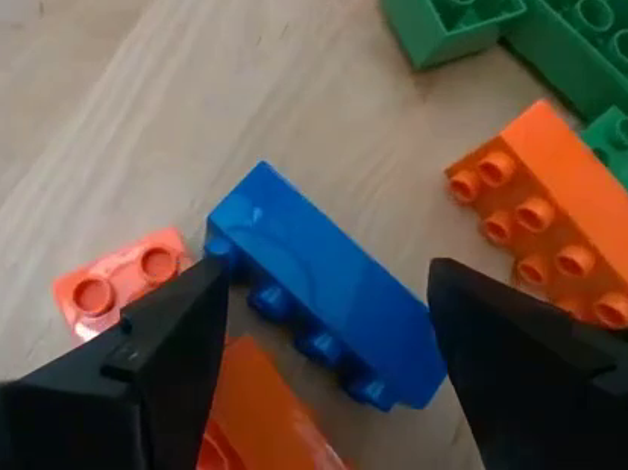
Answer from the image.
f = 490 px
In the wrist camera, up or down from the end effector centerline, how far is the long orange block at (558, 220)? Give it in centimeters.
up 0.7 centimeters
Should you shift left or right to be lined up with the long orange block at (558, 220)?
right
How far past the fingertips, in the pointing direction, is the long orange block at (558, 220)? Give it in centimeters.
2.3 centimeters
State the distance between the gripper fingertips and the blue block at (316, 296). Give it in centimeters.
0.3 centimeters
